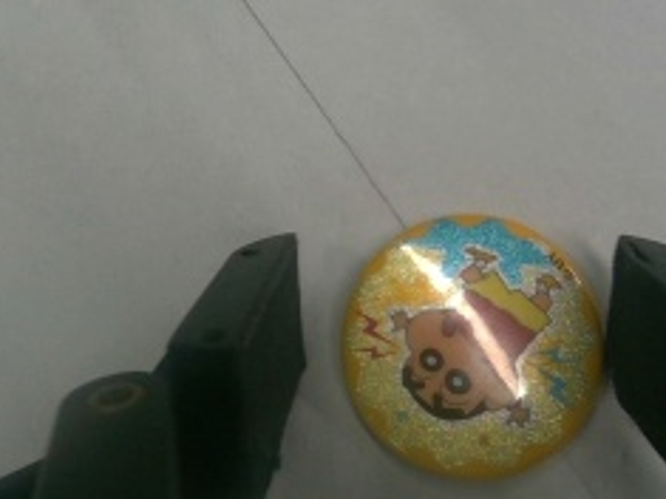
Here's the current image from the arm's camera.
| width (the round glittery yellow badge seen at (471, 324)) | 4.2 cm |
